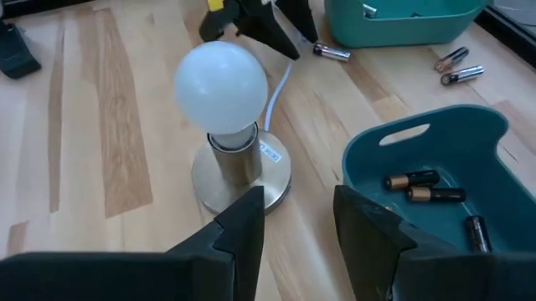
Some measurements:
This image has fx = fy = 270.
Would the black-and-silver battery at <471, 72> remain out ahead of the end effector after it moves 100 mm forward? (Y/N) Y.
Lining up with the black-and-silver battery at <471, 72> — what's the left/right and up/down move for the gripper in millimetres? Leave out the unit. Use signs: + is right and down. [234, -31]
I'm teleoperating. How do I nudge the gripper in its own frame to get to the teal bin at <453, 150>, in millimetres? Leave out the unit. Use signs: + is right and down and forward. [157, 30, 137]
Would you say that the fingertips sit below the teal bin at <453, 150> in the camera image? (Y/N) Y.
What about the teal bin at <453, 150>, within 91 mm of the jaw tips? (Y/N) N.
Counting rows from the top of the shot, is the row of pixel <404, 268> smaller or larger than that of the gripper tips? Larger.
